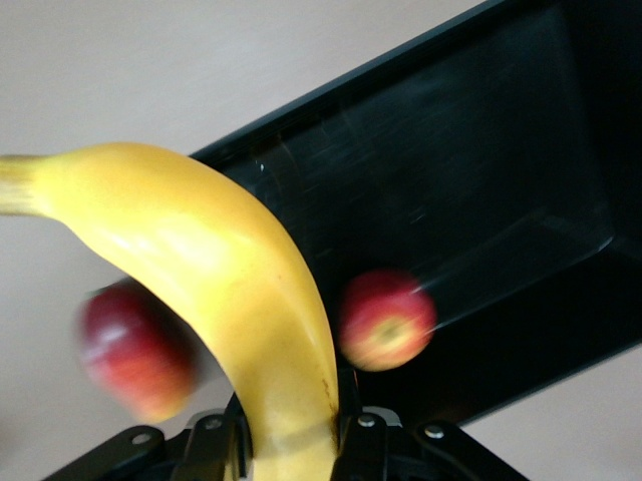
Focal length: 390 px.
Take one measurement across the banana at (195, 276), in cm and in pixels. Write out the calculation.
Actual size: about 11.2 cm
Opposite edges: (75, 150), (335, 424)
Size in the image = sqrt((335 - 75)^2 + (424 - 150)^2) = 378 px
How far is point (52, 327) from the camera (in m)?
0.320
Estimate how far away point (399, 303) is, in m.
0.281
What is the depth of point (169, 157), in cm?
10.6
